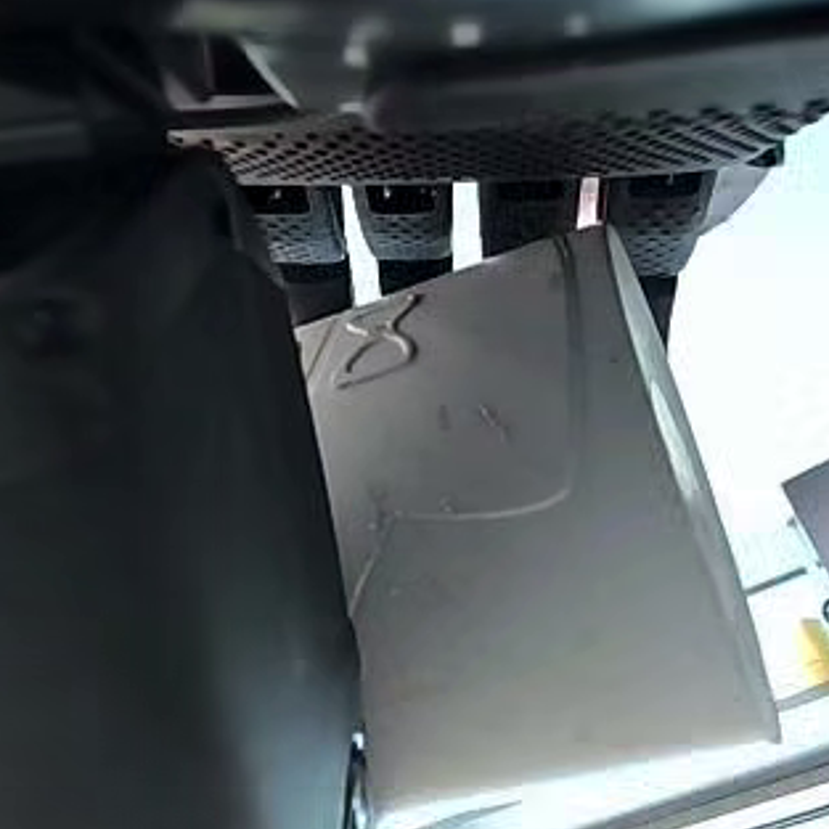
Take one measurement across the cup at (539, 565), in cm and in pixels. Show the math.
Real size ≈ 6.4 cm
Endpoints: (481, 264), (579, 771)
Apparent size = √((579 − 481)² + (771 − 264)²) = 516 px
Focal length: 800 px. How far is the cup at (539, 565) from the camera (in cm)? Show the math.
Depth = focal length × real size ÷ apparent size = 800 × 6.4 ÷ 516 = 9.9 cm
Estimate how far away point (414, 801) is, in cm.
8.2
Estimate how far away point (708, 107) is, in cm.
6.8
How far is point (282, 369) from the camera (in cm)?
6.6
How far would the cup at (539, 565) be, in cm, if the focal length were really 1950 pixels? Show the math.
Depth = focal length × real size ÷ apparent size = 1950 × 6.4 ÷ 516 = 24.2 cm
